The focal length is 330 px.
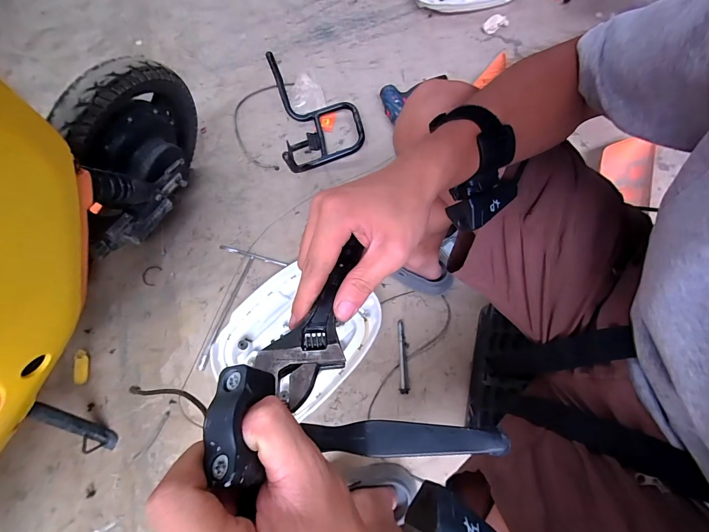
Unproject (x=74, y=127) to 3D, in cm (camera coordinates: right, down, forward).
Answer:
(-43.2, -21.4, 50.3)

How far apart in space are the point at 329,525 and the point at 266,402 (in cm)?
5.9

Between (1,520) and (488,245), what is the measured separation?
1.021 meters

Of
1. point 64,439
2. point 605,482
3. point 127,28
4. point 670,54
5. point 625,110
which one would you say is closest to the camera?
point 670,54

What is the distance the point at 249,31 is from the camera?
105.8cm

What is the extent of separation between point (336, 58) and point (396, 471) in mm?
1110

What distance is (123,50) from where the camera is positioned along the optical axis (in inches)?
43.26

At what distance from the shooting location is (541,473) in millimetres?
330

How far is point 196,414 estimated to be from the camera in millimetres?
685

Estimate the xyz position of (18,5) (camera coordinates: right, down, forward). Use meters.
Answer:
(-1.211, -0.938, 1.176)

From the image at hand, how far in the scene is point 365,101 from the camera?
37.46 inches

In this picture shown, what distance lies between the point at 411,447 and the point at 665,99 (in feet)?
0.980

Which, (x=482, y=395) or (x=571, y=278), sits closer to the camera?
(x=571, y=278)

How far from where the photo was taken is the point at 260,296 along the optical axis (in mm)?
729

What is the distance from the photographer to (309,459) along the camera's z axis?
15.0cm

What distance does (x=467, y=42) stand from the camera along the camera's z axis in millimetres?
1029

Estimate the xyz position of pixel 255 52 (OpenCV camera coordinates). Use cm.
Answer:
(-31.5, -67.7, 103.5)

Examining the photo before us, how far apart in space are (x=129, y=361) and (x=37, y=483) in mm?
267

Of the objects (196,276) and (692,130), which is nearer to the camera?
(692,130)

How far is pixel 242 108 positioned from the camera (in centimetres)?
96.5

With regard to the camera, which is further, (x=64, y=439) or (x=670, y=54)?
(x=64, y=439)

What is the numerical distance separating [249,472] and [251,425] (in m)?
0.019

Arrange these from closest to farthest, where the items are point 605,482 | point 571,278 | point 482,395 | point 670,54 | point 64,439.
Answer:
point 670,54 → point 605,482 → point 571,278 → point 482,395 → point 64,439
